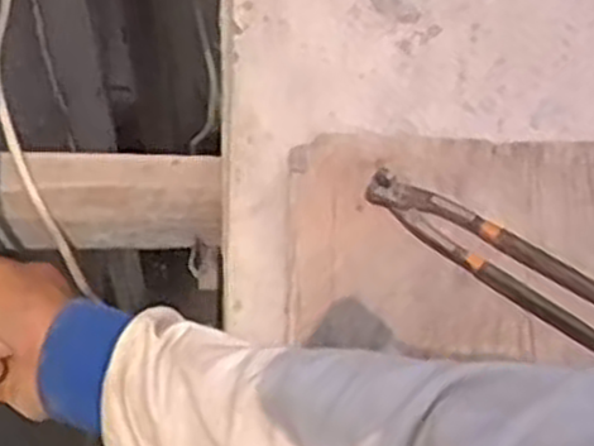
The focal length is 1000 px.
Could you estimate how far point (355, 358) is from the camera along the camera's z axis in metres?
0.477

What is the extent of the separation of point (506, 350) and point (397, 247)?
117 mm

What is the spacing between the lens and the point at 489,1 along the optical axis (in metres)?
0.930

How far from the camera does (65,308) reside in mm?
559

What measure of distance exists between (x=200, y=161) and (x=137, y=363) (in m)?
0.397

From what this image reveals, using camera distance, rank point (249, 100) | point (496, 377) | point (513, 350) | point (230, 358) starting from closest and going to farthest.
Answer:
1. point (496, 377)
2. point (230, 358)
3. point (513, 350)
4. point (249, 100)

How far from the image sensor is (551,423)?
380 millimetres

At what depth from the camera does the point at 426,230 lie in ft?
2.659

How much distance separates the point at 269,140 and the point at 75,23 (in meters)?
0.913

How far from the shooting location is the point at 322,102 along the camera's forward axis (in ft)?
2.870

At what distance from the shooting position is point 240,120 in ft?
2.823

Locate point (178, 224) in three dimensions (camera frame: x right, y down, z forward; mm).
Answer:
(-110, 1, 928)

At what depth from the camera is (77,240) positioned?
0.957 meters

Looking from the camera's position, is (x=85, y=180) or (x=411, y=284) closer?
(x=411, y=284)

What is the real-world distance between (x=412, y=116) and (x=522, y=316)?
0.658 feet

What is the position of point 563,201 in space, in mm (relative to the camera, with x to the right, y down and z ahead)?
(219, -17, 835)

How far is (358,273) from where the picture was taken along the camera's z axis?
2.599ft

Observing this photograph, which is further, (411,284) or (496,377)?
(411,284)

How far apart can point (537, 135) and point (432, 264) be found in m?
0.164

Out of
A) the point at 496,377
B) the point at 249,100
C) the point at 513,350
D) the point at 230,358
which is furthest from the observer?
the point at 249,100

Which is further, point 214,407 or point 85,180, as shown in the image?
point 85,180

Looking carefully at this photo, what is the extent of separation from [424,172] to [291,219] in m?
0.120

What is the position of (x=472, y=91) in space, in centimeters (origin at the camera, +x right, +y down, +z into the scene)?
(15.4, -11.5, 89.0)
